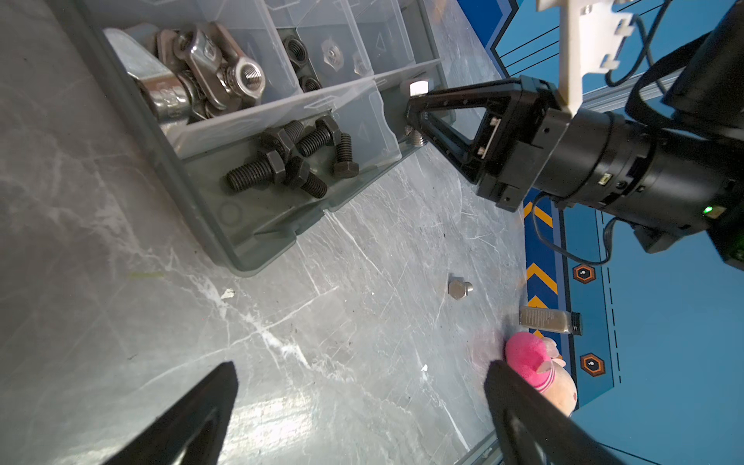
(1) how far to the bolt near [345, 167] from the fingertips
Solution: 6.3 in.
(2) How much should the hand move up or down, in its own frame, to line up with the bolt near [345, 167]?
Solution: 1.2 in up.
